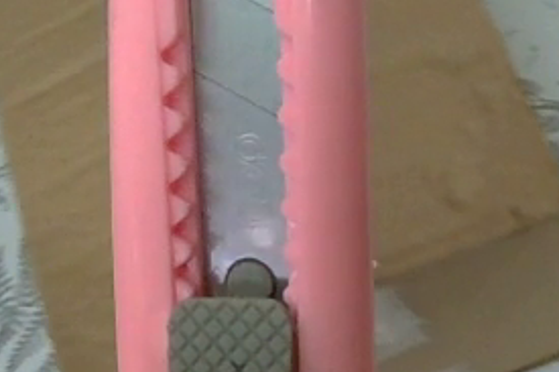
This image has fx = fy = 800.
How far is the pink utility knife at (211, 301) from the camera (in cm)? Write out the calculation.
True size ≈ 2.7 cm
Endpoints: (118, 304), (370, 296)
Apparent size = √((370 − 118)² + (304 − 296)²) = 252 px
Distance from the camera = focal length × true size ÷ apparent size = 800 × 2.7 ÷ 252 = 8.6 cm
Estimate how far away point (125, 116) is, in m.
0.081
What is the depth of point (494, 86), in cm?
18.3
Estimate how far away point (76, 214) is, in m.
0.223
